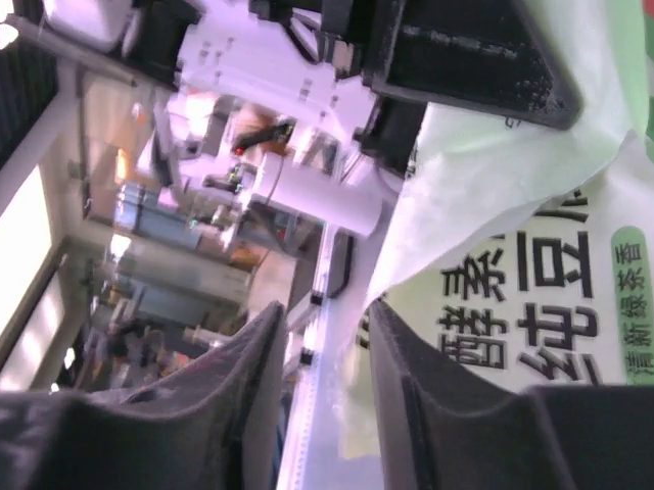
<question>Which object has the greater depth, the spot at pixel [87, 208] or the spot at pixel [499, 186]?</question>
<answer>Looking at the spot at pixel [87, 208] and the spot at pixel [499, 186], the one further back is the spot at pixel [87, 208].</answer>
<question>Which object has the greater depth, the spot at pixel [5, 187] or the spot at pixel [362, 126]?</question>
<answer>Looking at the spot at pixel [5, 187] and the spot at pixel [362, 126], the one further back is the spot at pixel [5, 187].</answer>
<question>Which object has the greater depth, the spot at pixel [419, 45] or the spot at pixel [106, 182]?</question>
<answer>Looking at the spot at pixel [419, 45] and the spot at pixel [106, 182], the one further back is the spot at pixel [106, 182].</answer>
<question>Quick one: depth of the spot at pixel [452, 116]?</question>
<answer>The distance from the camera to the spot at pixel [452, 116] is 189 millimeters.</answer>
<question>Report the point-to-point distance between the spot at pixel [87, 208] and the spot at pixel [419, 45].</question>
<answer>In the real scene, the spot at pixel [87, 208] and the spot at pixel [419, 45] are separated by 5381 millimeters, point to point.</answer>
